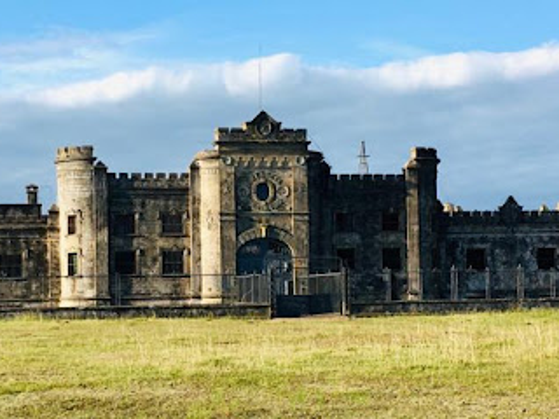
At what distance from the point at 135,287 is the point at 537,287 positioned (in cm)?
1800

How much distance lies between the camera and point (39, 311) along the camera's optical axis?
142 ft

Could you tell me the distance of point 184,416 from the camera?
16118 millimetres

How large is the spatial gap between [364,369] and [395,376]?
1.19m

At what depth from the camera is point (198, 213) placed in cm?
5743

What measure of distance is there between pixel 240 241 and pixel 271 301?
12.3 metres

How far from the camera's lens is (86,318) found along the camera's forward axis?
143ft

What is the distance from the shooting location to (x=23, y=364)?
76.9 feet

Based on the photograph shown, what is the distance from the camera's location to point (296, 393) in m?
18.2

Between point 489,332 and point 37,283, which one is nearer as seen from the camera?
point 489,332

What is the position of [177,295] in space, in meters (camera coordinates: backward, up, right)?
(-57.10, -3.72, -4.39)

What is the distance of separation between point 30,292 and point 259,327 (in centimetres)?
2308

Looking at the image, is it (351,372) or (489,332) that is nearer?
(351,372)

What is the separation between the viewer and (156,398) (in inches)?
698

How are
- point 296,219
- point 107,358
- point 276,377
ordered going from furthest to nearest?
1. point 296,219
2. point 107,358
3. point 276,377

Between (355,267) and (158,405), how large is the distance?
41513mm

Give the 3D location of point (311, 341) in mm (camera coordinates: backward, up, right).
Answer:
(-29252, -2888, 705)

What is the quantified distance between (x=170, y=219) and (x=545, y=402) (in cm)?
4123

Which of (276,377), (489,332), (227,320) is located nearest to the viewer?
(276,377)

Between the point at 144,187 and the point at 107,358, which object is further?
the point at 144,187

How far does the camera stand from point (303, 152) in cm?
5685

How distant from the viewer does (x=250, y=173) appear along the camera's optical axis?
56.4m

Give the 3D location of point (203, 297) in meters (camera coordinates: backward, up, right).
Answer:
(-55.91, -3.71, -3.19)
